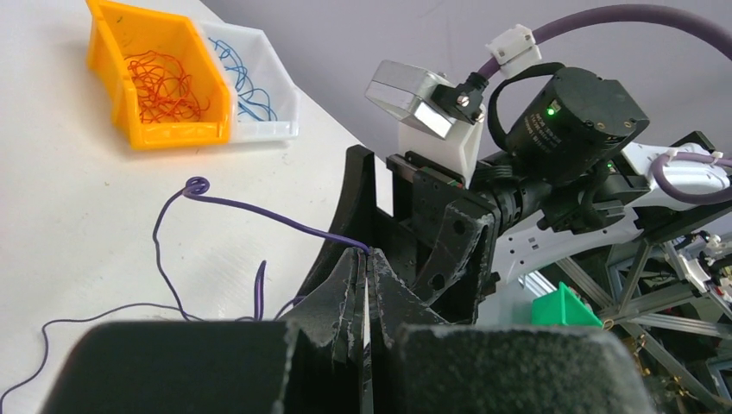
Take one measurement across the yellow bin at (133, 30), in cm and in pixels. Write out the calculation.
Real size ≈ 14.7 cm
Opposite edges: (97, 74), (221, 74)
Size in the image = 221 - 97 = 124 px
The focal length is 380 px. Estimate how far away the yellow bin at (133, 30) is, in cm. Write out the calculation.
Distance = focal length · real size / size in the image = 380 · 14.7 / 124 = 45.0 cm
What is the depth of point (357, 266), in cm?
11.9
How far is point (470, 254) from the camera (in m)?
0.198
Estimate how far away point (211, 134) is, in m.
0.481
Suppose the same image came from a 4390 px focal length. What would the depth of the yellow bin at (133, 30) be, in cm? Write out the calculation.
Distance = focal length · real size / size in the image = 4390 · 14.7 / 124 = 520.4 cm
